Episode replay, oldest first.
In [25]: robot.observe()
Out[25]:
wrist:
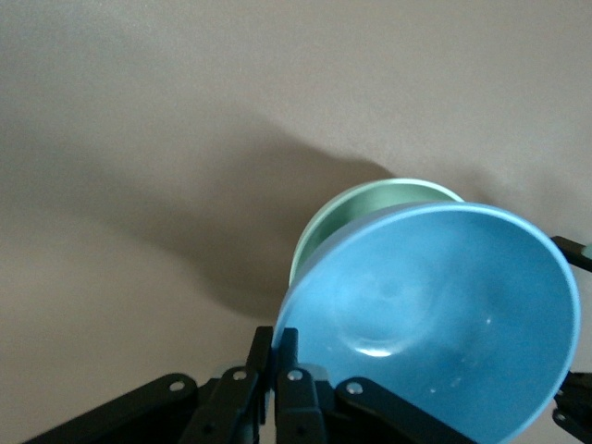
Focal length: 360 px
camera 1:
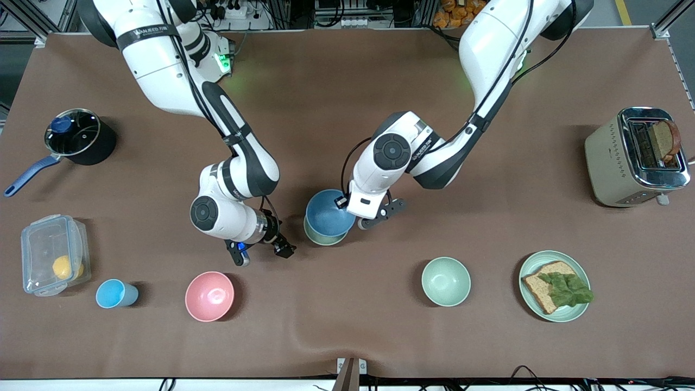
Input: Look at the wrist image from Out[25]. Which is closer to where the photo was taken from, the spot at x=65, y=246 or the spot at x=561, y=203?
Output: spot at x=65, y=246
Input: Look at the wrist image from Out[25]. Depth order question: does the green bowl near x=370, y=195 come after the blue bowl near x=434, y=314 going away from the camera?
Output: Yes
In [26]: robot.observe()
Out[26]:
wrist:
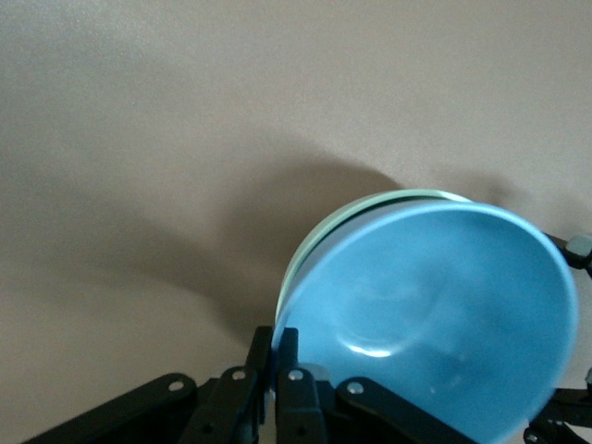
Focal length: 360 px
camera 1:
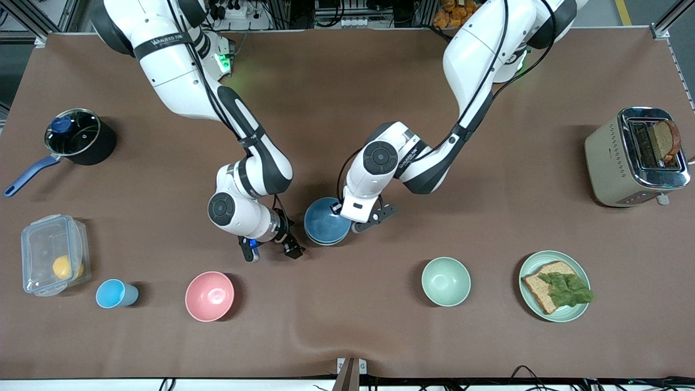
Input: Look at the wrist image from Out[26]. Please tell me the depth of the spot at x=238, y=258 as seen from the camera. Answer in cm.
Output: 21.1
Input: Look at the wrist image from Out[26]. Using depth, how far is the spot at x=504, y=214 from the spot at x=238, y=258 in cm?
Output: 13.9
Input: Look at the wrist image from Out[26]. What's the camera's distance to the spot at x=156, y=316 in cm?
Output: 21.2
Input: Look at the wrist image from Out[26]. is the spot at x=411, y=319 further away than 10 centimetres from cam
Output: Yes
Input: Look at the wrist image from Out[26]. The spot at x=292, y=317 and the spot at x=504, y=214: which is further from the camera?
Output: spot at x=292, y=317
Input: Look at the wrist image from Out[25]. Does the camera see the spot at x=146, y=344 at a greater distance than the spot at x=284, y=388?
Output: Yes
